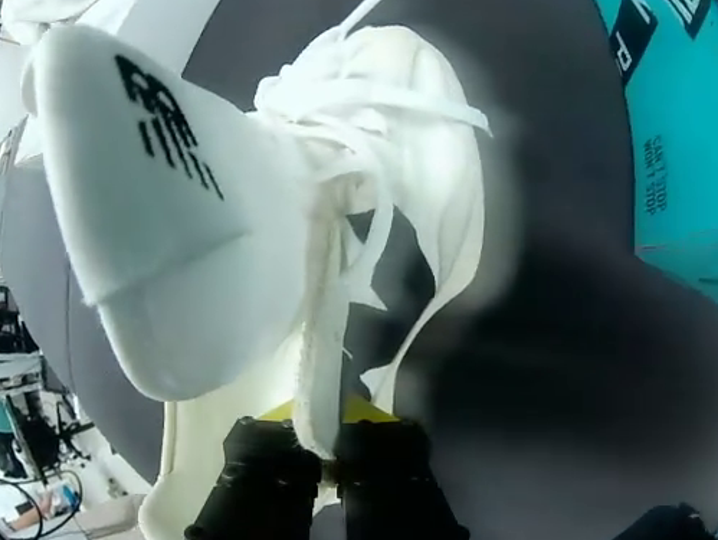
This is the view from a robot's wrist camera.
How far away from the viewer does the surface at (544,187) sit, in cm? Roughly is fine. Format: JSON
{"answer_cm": 15}

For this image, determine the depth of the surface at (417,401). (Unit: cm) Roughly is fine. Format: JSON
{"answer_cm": 17}

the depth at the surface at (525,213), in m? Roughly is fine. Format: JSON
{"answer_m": 0.16}

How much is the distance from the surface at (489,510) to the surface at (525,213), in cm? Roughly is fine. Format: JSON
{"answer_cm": 21}

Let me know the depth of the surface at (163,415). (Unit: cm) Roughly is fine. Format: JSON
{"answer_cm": 23}

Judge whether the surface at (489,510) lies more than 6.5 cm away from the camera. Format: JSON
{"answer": true}

